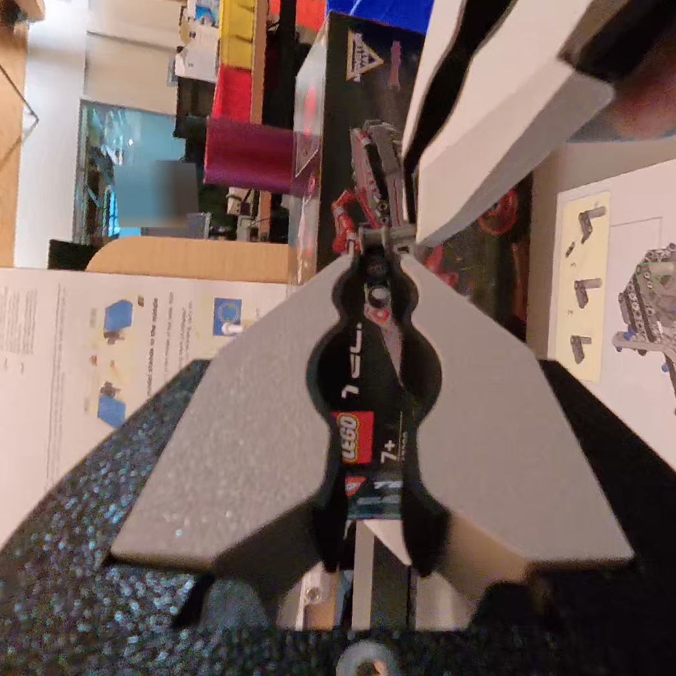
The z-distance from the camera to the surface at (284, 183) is 19.4 in.
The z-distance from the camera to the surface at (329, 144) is 11.4 in.
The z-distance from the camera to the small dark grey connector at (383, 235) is 5.5 in.
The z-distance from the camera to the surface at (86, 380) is 18.1 in.
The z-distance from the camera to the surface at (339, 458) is 3.1 in.
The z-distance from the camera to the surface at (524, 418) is 3.3 in.
